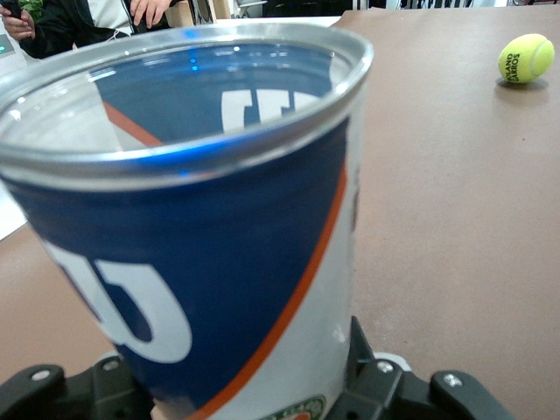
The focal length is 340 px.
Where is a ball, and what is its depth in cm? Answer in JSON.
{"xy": [528, 56], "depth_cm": 49.2}
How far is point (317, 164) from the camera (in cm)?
7.3
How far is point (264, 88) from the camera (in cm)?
13.2
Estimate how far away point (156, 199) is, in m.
0.064
